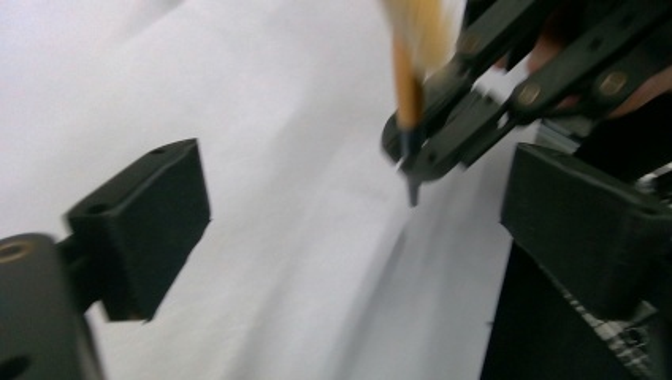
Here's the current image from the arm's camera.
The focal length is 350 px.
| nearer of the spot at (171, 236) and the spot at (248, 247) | The spot at (171, 236) |
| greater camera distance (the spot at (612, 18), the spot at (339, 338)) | The spot at (339, 338) |
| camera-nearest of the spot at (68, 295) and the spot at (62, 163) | The spot at (68, 295) |
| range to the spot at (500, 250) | 226 millimetres |
